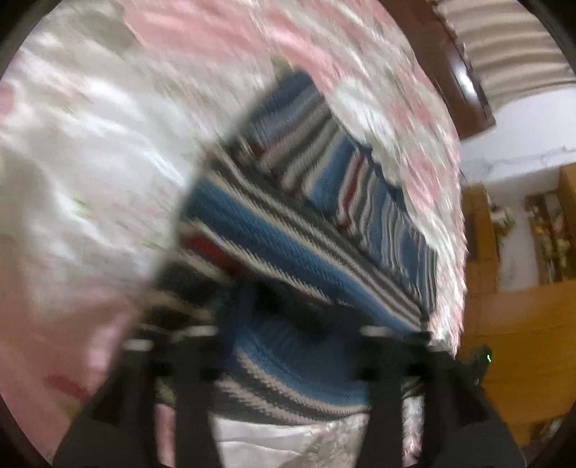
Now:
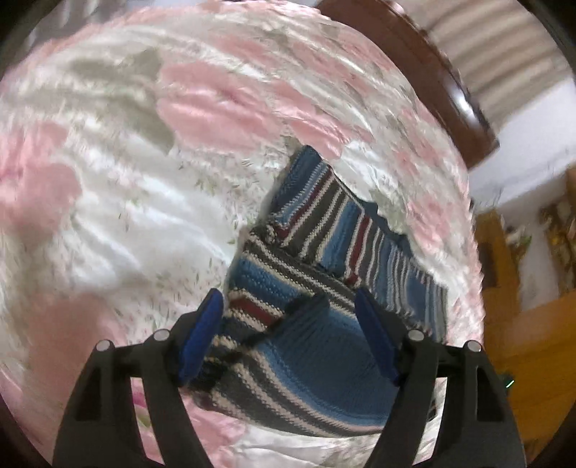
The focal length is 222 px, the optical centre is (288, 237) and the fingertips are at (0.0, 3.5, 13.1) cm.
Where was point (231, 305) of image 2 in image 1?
[179, 244]
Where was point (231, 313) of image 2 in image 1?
[177, 254]
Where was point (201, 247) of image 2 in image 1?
[146, 162]
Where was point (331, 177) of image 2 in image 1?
[324, 103]
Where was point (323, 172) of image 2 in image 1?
[314, 95]
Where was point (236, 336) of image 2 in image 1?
[181, 290]
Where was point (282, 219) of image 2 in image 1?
[260, 134]
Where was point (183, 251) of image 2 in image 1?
[120, 168]
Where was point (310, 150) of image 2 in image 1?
[300, 71]
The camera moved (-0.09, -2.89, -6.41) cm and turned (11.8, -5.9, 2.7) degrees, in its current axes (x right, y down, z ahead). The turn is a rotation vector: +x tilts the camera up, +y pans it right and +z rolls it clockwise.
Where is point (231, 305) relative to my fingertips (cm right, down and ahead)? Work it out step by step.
Match in image 1: (179, 244)
Lens distortion: too large to triangulate
Estimated depth ≈ 18.1 cm
Right of the camera ≈ -4.9 cm
Down from the camera ≈ 5.9 cm
From the fingertips = (right, down, depth) - fingertips = (-4.9, 5.9, 18.1) - (0.0, 3.5, 13.1) = (-4.9, 2.4, 5.0) cm
Between the fingers? no
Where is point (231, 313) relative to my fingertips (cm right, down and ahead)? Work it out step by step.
Match in image 1: (177, 254)
Lens distortion: too large to triangulate
Estimated depth ≈ 17.8 cm
Right of the camera ≈ -4.9 cm
Down from the camera ≈ 6.5 cm
From the fingertips = (right, down, depth) - fingertips = (-4.9, 6.5, 17.8) - (0.0, 3.5, 13.1) = (-4.9, 3.0, 4.7) cm
Between the fingers? no
